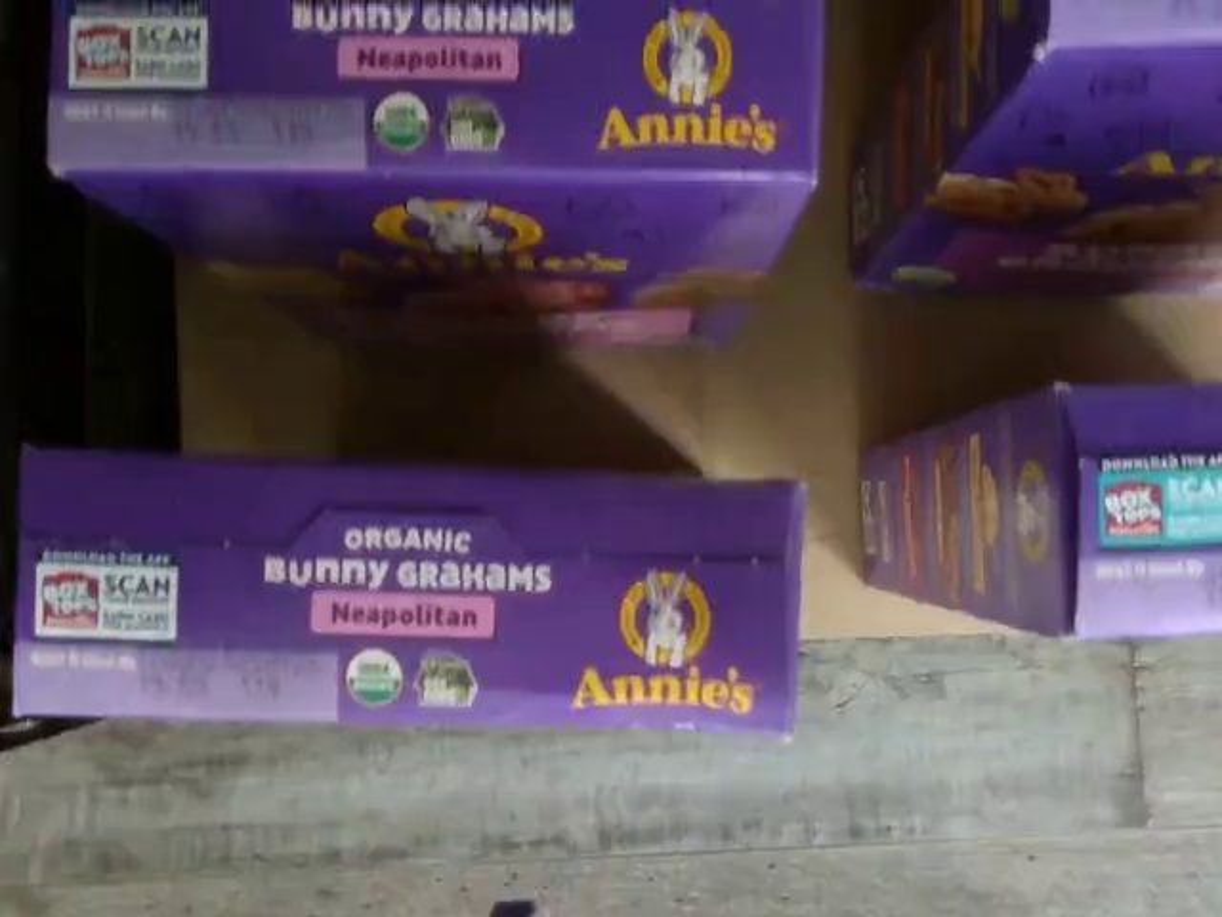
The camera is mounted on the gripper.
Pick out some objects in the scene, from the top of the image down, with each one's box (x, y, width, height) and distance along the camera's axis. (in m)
- purple cracker box: [50, 0, 775, 342]; 0.204 m
- purple cracker box: [852, 0, 370, 294]; 0.255 m
- purple cracker box: [861, 384, 361, 254]; 0.198 m
- purple cracker box: [13, 451, 791, 283]; 0.199 m

